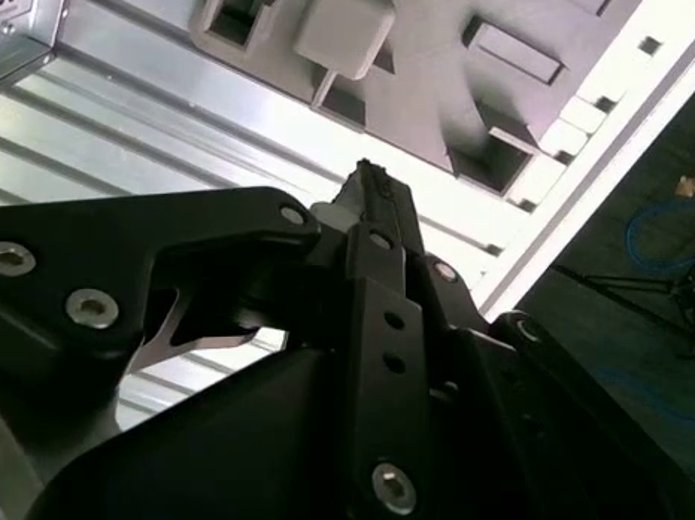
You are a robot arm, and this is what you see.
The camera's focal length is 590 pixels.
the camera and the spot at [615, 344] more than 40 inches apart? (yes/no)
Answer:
Yes
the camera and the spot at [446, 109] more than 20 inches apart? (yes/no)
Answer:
No
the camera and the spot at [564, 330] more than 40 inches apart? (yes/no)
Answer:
Yes
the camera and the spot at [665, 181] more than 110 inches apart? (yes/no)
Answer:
No
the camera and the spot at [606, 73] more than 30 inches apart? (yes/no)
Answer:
No
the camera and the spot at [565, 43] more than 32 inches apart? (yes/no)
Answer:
No
